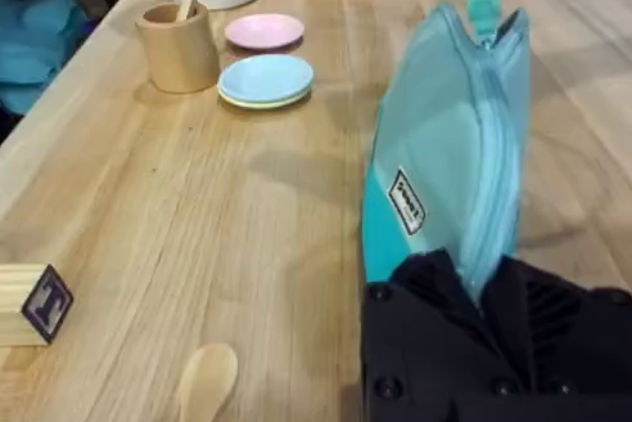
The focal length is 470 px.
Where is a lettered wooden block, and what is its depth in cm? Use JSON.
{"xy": [17, 301], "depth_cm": 21.2}
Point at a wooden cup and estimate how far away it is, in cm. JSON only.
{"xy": [179, 45], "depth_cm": 37.6}
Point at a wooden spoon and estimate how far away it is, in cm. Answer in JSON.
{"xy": [211, 371], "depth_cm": 21.4}
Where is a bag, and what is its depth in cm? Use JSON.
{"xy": [442, 191], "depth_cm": 19.1}
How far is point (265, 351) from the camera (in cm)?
22.6
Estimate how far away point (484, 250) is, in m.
0.18
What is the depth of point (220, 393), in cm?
20.7
